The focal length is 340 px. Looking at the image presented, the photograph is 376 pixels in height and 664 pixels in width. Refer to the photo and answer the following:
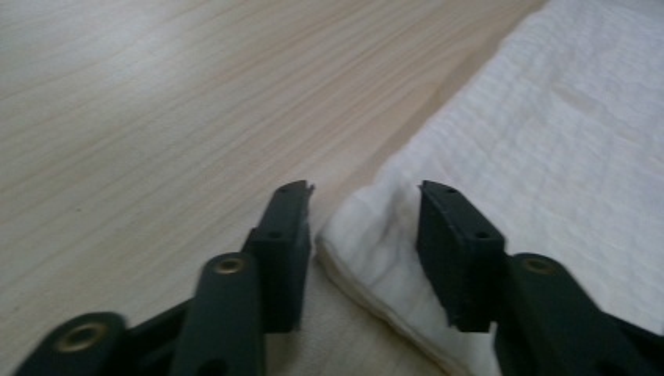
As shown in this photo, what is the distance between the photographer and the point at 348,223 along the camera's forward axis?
0.308 ft

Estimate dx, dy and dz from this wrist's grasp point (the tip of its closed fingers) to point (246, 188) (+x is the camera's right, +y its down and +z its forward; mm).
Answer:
(-40, -7, 6)

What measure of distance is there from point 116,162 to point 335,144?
79 millimetres

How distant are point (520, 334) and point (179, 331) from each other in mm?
64

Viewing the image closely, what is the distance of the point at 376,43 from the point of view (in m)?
0.170

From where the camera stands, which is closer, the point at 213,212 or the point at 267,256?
the point at 267,256

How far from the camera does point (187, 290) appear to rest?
0.100 meters

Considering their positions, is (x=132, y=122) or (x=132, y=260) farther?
(x=132, y=122)

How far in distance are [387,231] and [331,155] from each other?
0.045 metres

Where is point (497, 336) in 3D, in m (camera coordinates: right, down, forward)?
(0.035, 0.032, 0.072)

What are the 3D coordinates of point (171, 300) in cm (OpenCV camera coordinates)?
(-4.7, 3.2, 9.8)

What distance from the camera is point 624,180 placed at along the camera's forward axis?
0.475 feet

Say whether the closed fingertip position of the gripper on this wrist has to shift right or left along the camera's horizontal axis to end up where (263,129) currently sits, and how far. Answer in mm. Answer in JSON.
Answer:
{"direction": "left", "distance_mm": 36}

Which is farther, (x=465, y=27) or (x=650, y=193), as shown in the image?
(x=465, y=27)

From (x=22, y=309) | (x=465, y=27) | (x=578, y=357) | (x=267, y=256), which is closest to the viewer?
(x=578, y=357)

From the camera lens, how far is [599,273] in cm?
10.9

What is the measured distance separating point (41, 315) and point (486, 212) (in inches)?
5.22

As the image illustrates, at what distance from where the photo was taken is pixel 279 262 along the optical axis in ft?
0.232

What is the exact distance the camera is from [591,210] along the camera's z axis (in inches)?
5.29

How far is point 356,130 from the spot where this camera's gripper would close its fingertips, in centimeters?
4.0

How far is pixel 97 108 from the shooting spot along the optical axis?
0.417 feet

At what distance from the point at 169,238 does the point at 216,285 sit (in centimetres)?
5.3

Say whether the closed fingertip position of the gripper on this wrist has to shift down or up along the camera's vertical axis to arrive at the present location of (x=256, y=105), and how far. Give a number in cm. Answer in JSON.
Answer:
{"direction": "up", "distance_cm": 4.1}

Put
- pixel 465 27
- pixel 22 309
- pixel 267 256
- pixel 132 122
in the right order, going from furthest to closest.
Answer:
1. pixel 465 27
2. pixel 132 122
3. pixel 22 309
4. pixel 267 256

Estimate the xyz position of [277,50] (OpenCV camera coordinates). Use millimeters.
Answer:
(-25, -63, 157)

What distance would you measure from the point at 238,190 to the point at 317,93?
5.7 cm

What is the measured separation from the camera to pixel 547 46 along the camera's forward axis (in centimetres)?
18.3
